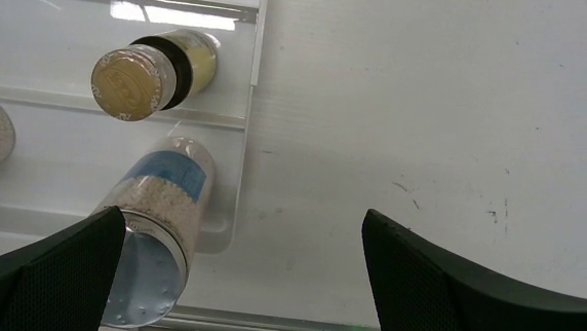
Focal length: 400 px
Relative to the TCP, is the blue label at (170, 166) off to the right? No
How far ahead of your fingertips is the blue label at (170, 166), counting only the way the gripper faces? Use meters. 0.081 meters
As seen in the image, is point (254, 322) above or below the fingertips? Below
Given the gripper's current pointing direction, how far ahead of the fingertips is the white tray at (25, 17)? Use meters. 0.186 meters
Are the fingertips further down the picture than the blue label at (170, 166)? Yes
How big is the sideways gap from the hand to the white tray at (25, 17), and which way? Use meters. 0.164 meters left
